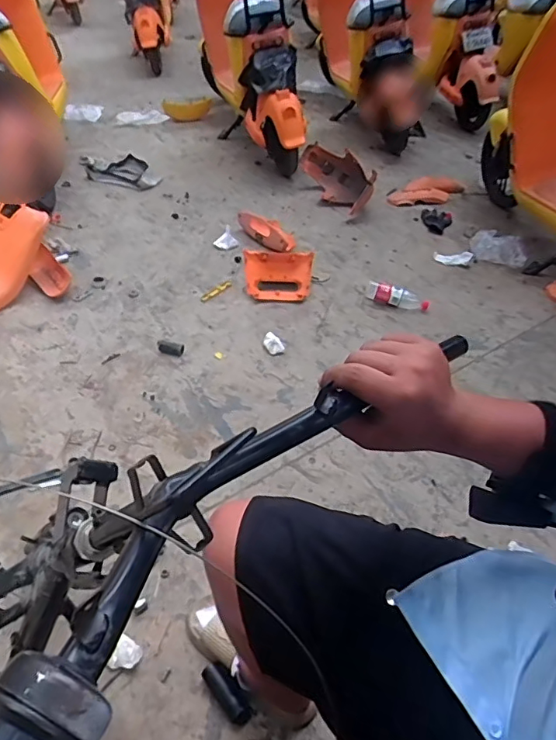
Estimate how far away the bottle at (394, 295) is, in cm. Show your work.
Edges: (366, 290), (430, 304)
Real span ≈ 22.9 cm
Span in pixels = √((430 - 366)² + (304 - 290)²) = 66 px
Focal length ≈ 510 px
Distance = focal length · real span / span in pixels = 510 · 22.9 / 66 = 177.0 cm
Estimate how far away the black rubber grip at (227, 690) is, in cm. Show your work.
Edges: (209, 665), (247, 722)
Real span ≈ 12.0 cm
Span in pixels = √((247 - 209)² + (722 - 665)²) = 69 px
Distance = focal length · real span / span in pixels = 510 · 12.0 / 69 = 88.7 cm
